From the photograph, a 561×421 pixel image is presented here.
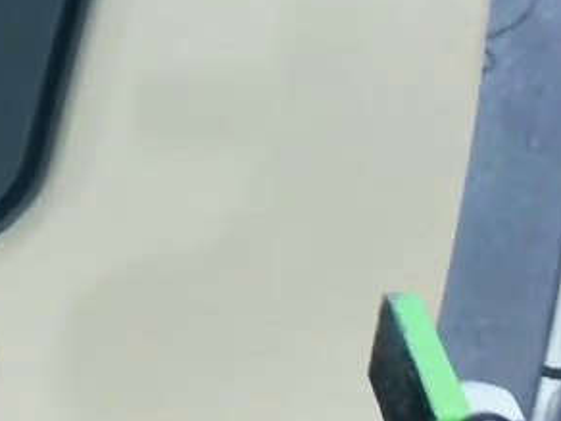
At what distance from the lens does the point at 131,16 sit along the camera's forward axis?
13.82 inches

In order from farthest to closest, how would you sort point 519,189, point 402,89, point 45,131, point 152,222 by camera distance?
point 519,189, point 402,89, point 152,222, point 45,131

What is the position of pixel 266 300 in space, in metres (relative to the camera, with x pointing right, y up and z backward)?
(-0.007, -0.049, -0.376)

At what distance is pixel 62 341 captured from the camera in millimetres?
343

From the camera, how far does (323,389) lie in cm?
38.8

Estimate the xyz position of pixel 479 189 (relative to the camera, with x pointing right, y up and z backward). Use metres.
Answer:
(0.405, 0.036, -1.378)

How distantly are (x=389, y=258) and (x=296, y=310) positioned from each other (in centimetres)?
6.2

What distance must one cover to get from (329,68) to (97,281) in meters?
0.173

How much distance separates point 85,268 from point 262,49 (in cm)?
15.1

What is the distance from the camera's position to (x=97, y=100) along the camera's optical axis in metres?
0.346

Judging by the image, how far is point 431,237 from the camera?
1.338 feet

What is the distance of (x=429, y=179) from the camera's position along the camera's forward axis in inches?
16.02

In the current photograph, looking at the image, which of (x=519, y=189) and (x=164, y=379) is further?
(x=519, y=189)

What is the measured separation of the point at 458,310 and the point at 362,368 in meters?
1.029

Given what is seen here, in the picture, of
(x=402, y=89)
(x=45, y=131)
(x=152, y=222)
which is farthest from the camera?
(x=402, y=89)

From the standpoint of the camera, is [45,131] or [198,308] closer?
[45,131]

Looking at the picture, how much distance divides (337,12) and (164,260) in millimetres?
170

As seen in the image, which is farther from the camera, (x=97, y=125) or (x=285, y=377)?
(x=285, y=377)

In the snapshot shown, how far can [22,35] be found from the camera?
0.329m

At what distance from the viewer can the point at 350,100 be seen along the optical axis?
39.1 centimetres

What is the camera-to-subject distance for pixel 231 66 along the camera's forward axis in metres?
0.369

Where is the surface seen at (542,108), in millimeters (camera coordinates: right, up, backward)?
(572, 206, -1427)

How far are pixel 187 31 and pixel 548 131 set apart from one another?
1246 mm
